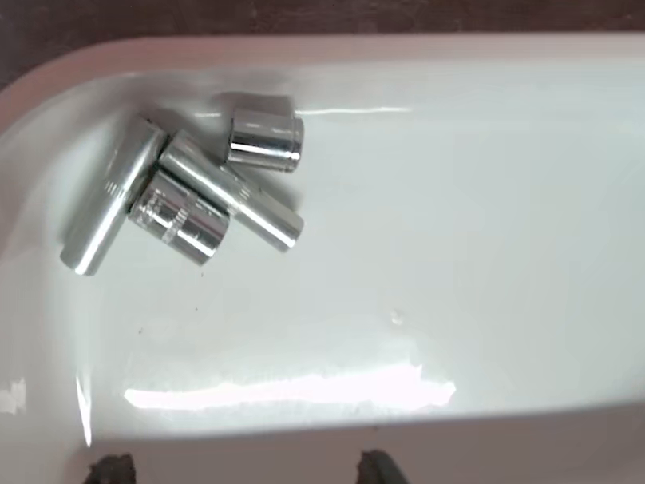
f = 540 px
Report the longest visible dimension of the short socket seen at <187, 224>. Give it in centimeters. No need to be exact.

Approximately 3 cm.

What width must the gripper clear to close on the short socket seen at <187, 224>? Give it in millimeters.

Approximately 16 mm.

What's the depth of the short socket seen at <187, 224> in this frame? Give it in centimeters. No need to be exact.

Approximately 16 cm.

